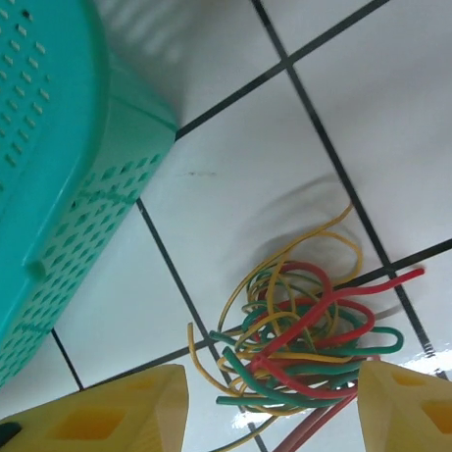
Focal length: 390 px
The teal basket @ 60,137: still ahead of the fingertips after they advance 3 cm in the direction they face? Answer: No.
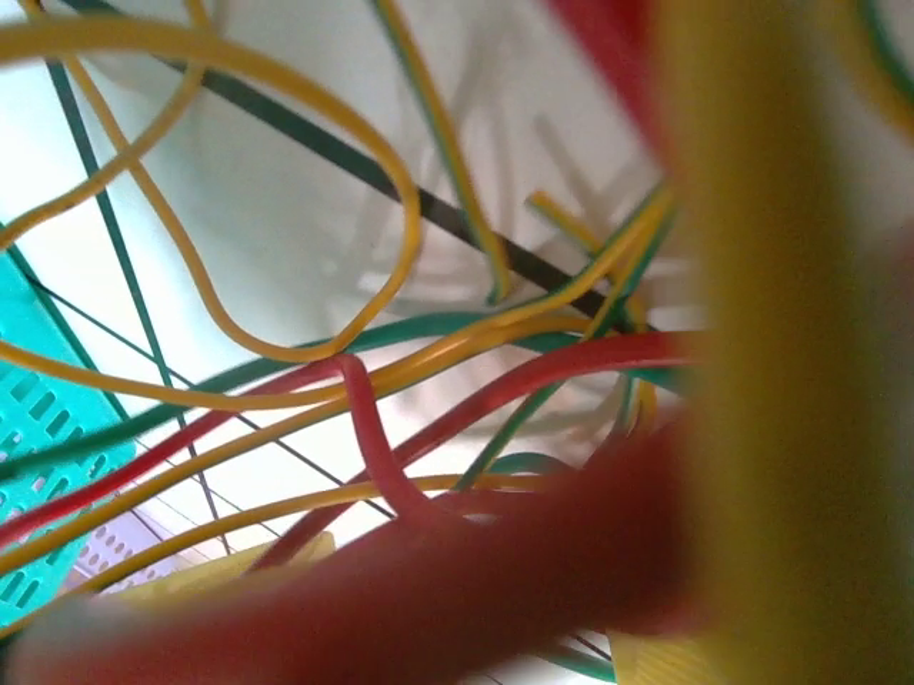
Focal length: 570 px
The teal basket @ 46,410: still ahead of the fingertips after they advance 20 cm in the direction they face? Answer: No.
